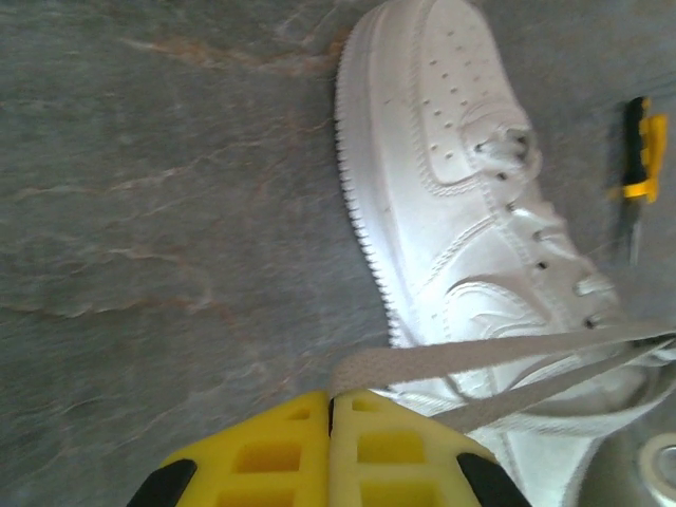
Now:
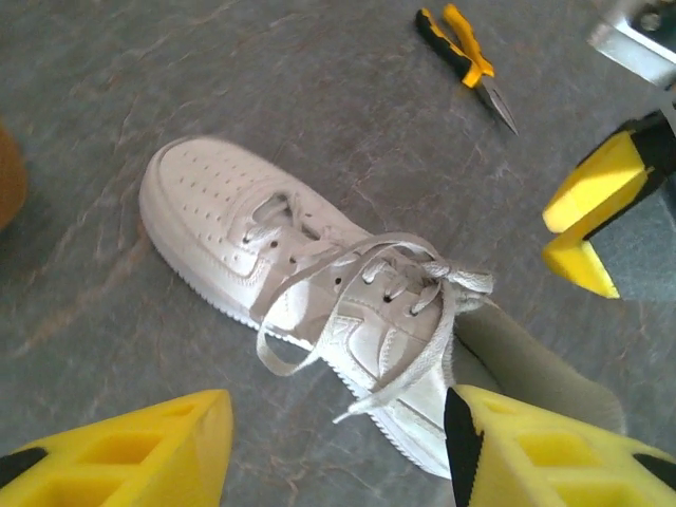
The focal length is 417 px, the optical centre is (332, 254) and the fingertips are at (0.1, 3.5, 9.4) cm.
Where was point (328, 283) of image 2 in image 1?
[528, 260]
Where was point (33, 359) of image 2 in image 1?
[144, 67]
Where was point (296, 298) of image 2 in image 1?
[478, 247]
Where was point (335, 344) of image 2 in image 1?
[478, 324]
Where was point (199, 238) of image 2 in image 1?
[423, 104]
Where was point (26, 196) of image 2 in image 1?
out of view
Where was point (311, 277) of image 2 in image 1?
[516, 239]
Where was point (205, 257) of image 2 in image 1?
[410, 128]
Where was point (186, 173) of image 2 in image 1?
[459, 31]
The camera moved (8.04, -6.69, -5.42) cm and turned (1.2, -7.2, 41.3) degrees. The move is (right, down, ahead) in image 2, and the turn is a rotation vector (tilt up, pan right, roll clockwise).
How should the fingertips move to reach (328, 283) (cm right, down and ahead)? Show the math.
Same point in image 1: (528, 260)
Lens distortion: small
With the camera's turn undone = (528, 260) rotated by (-1.2, 7.2, -41.3) degrees = (545, 111)
Shift in x = 545 - 328 = 217 px
Pixels from centre = 545 - 332 = 213 px
Depth = (focal length · move right - pixels from centre · move ahead) / shift = (417 · 8.04 - 213 · (-5.42)) / 217 = (3352.68 - (-1154.46)) / 217 = 4507.14 / 217 = 20.8 cm
Right of the camera = (x - centre x) · depth / focal length = (328 - 332) · 20.8 / 417 = -0.2 cm
Down from the camera = (y - centre y) · depth / focal length = (283 - 254) · 20.8 / 417 = 1.4 cm
Offset = (right, down, depth) - fingertips = (-0.2, 1.4, 20.8) - (0.1, 3.5, 9.4) = (-0.3, -2.1, 11.4) cm
Between the fingers? no
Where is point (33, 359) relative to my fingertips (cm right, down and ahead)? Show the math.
Same point in image 1: (144, 67)
Lens distortion: small
With the camera's turn undone = (144, 67) rotated by (-1.2, 7.2, -41.3) degrees = (134, 229)
Shift in y = 229 - 359 = -130 px
Pixels from centre = 229 - 254 = -25 px
Depth = (focal length · move down - pixels from centre · move ahead) / shift = (417 · (-6.69) - (-25) · (-5.42)) / (-130) = (-2789.73 - 135.5) / (-130) = -2925.23 / (-130) = 22.5 cm
Right of the camera ≈ -16.4 cm
Down from the camera ≈ 5.8 cm
Offset = (right, down, depth) - fingertips = (-16.4, 5.8, 22.5) - (0.1, 3.5, 9.4) = (-16.5, 2.3, 13.1) cm
Between the fingers? no
